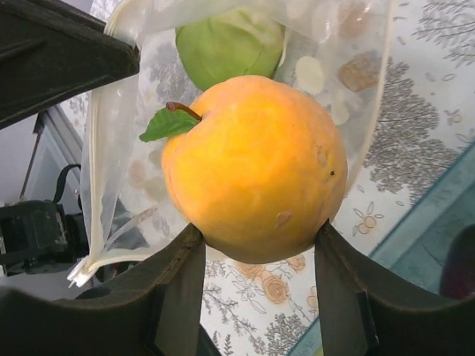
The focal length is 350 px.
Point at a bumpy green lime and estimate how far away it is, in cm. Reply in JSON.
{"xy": [237, 42], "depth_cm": 26.7}
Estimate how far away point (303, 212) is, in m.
0.12
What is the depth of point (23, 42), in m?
0.13
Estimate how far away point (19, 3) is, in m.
0.12
